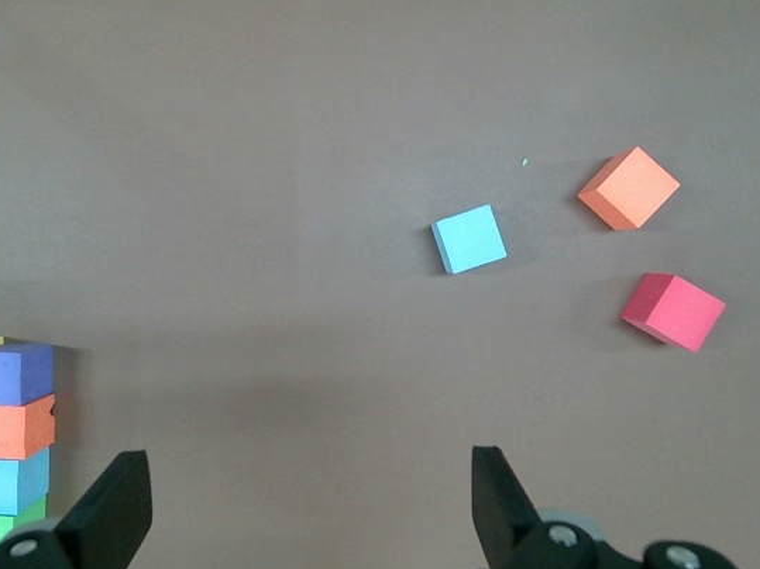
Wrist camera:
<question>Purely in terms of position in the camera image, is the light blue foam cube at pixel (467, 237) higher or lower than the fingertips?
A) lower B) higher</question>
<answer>B</answer>
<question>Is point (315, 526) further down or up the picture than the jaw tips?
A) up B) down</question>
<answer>B</answer>
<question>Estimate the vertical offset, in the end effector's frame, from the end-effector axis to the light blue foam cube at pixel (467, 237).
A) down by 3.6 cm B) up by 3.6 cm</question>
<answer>B</answer>
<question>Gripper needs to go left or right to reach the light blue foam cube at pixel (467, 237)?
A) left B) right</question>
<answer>B</answer>
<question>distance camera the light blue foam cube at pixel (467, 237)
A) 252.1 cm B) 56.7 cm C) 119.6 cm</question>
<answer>B</answer>
